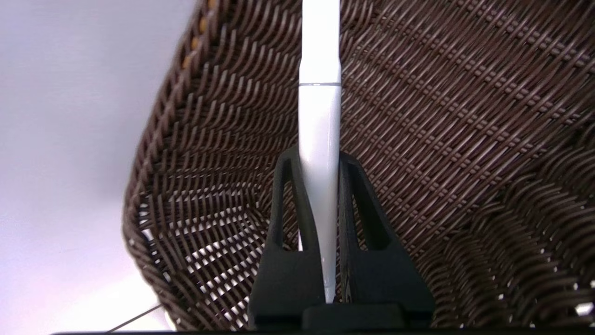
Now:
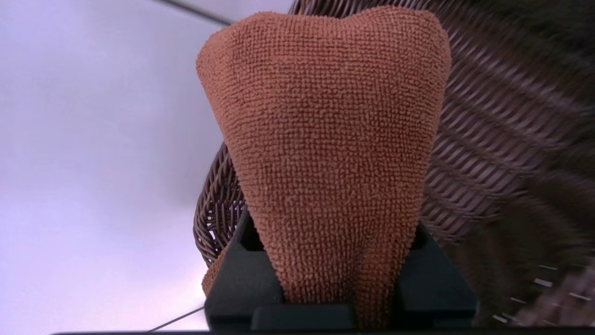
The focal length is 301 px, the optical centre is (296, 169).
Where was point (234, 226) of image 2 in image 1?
[177, 222]
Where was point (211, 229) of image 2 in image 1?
[145, 227]
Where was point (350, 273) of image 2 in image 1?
moved
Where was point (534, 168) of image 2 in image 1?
[549, 145]
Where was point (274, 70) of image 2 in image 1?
moved
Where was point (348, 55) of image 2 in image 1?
moved
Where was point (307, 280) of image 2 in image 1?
moved
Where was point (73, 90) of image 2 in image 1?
out of view
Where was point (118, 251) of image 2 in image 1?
[31, 258]
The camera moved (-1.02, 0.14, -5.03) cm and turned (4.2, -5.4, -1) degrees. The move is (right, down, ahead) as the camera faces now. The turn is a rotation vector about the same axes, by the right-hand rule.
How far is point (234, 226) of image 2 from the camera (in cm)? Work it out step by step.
Match in image 1: (177, 222)
Lens distortion: small
Without the rotation = (177, 222) rotated by (-4.2, 5.4, 1) degrees = (206, 241)
Disparity in x = 206 − 234 = -28 px
Pixels from centre = 206 − 296 = -90 px
Depth = (focal length × move right − pixels from centre × move ahead) / disparity = (301 × (-1.02) − (-90) × (-5.03)) / (-28) = (-307.02 − 452.7) / (-28) = -759.72 / (-28) = 27.1 cm
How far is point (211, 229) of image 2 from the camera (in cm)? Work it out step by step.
Match in image 1: (145, 227)
Lens distortion: small
Without the rotation = (145, 227) rotated by (-4.2, 5.4, 1) degrees = (176, 245)
Disparity in x = 176 − 211 = -35 px
Pixels from centre = 176 − 296 = -120 px
Depth = (focal length × move right − pixels from centre × move ahead) / disparity = (301 × (-1.02) − (-120) × (-5.03)) / (-35) = (-307.02 − 603.6) / (-35) = -910.62 / (-35) = 26.0 cm
